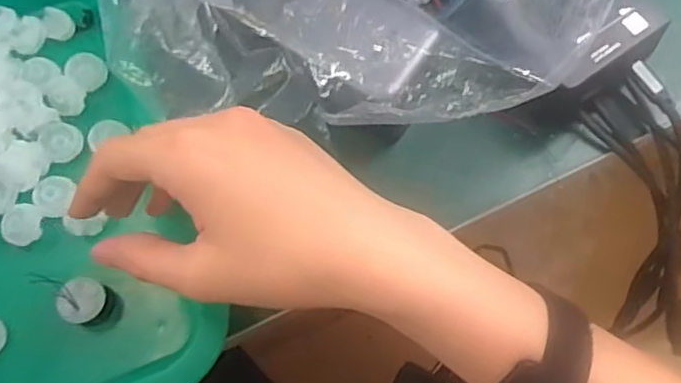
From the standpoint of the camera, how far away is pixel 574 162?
0.348m

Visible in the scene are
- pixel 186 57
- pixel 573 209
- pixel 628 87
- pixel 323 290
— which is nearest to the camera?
pixel 323 290

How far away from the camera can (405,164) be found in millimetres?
355

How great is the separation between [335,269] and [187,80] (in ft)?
0.480

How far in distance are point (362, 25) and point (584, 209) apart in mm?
771

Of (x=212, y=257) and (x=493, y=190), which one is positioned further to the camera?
(x=493, y=190)

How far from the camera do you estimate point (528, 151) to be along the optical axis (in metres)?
0.352

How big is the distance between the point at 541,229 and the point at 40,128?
804mm

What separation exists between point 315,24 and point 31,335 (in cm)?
20.2

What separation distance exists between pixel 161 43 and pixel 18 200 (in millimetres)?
111

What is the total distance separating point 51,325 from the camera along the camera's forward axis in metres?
0.323

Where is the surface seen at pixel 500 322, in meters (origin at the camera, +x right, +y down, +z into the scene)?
(0.059, 0.048, 0.232)

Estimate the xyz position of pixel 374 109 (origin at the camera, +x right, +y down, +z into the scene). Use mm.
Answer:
(16, -37, 296)

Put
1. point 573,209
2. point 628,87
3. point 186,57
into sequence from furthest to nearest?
1. point 573,209
2. point 628,87
3. point 186,57

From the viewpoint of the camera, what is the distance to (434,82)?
30.4cm

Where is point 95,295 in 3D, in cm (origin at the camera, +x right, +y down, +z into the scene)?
(-11.5, 5.0, 32.3)

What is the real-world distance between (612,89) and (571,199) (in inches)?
26.61

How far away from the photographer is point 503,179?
0.357 meters

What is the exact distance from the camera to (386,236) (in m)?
0.231

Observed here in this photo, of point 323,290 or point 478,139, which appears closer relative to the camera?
point 323,290

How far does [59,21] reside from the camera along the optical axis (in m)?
0.384

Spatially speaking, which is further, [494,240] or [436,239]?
[494,240]

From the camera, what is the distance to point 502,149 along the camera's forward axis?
355 millimetres
